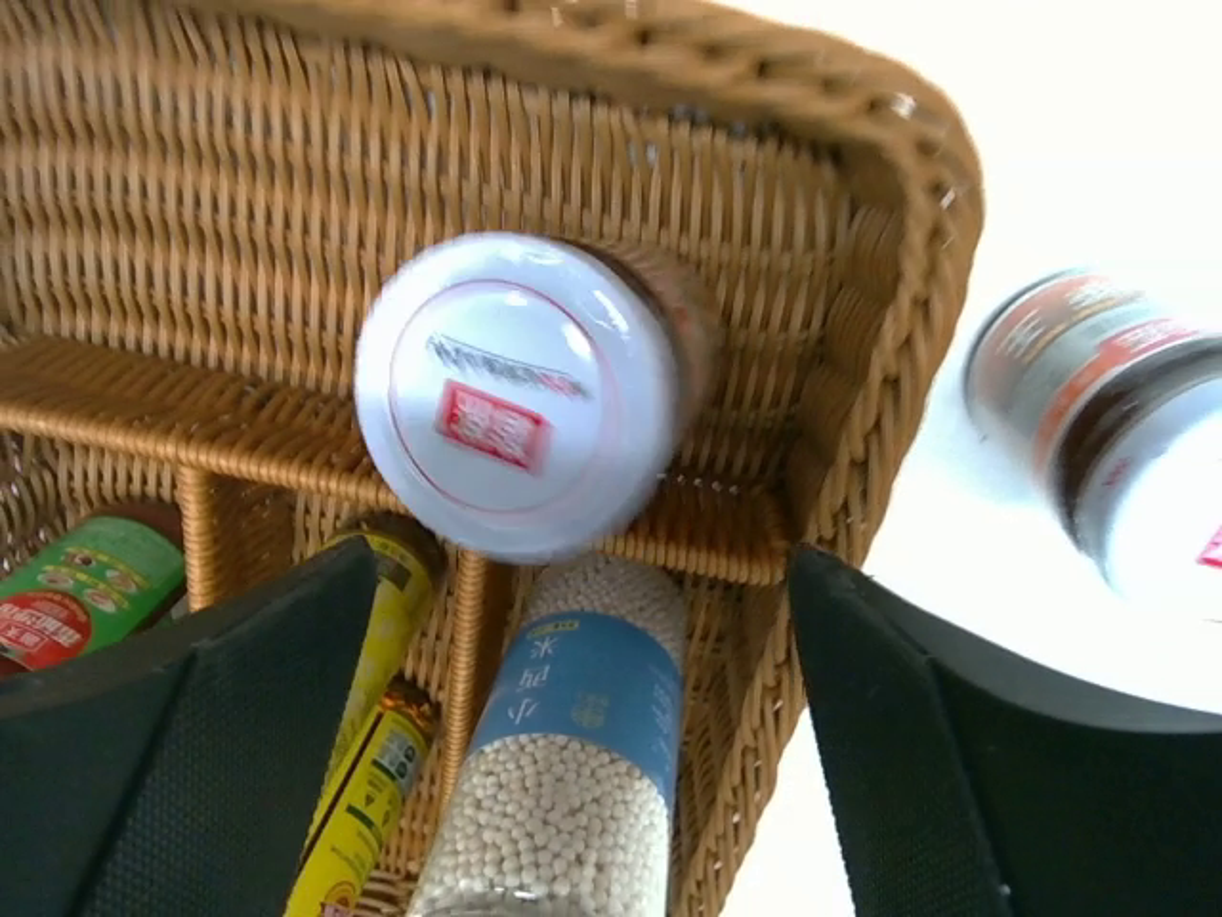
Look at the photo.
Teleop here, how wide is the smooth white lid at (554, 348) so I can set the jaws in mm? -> ~63mm.
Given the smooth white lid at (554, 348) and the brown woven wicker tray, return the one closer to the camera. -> The smooth white lid.
